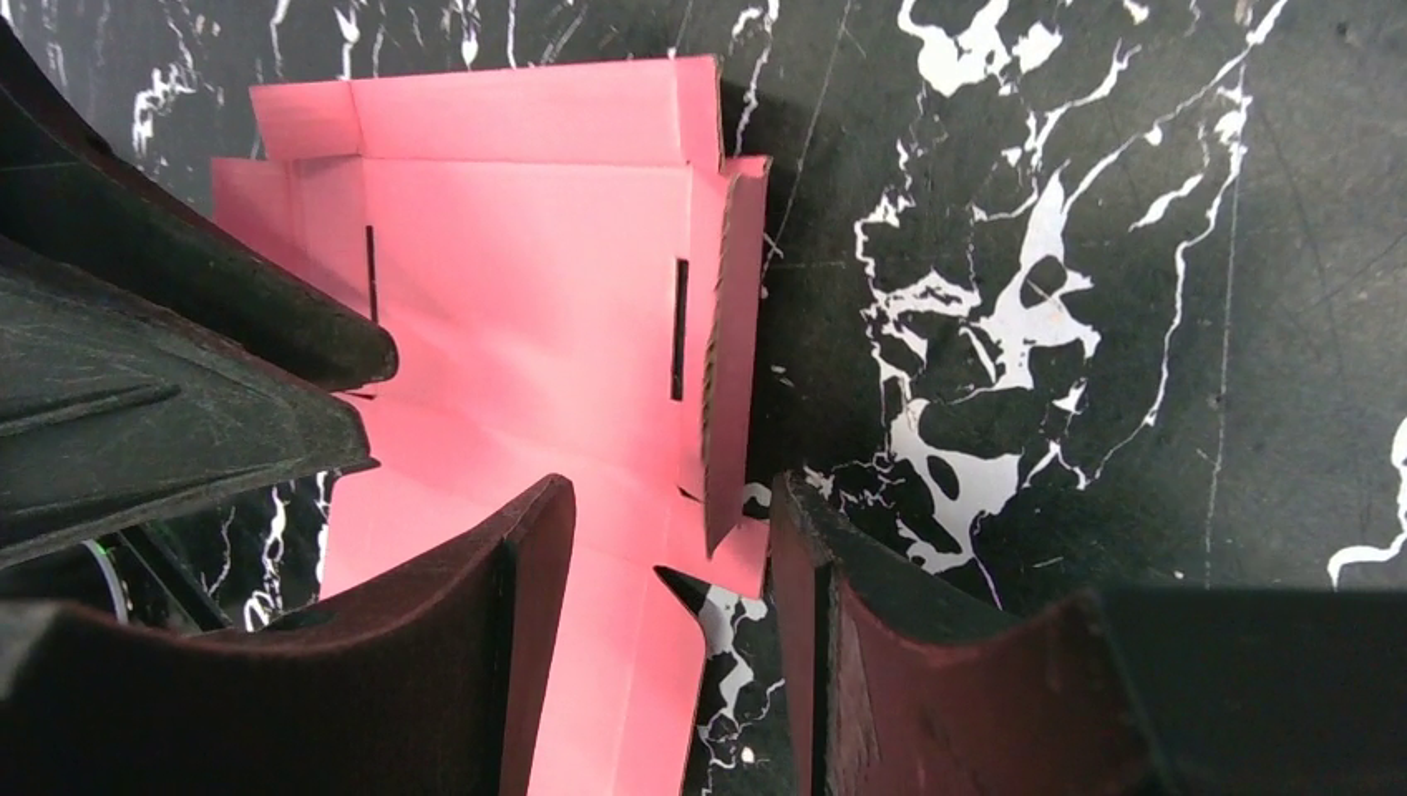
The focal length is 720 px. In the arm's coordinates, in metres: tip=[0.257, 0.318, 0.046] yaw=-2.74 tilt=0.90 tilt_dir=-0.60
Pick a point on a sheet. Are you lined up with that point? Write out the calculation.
Sheet: at (515, 317)
Where the gripper would land, going straight down: (696, 479)
Offset right in the picture ≈ -0.069 m
Offset up in the picture ≈ 0.034 m
Picture right, in the arm's axes = (cos(yaw), sin(yaw)) = (cos(-2.74), sin(-2.74)) = (-0.920, -0.391)
Picture up, in the arm's axes = (-sin(yaw), cos(yaw)) = (0.391, -0.920)
Move = offset right × picture right + offset up × picture up = -0.069 × (-0.920, -0.391) + 0.034 × (0.391, -0.920) = (0.077, -0.004) m
Target = tip + move = (0.257, 0.318) + (0.077, -0.004) = (0.334, 0.314) m
Distance to move = √(0.077² + (-0.004)²) = 0.077 m
Lined up (within 0.02 m)? 0.077 ≥ 0.02, so no
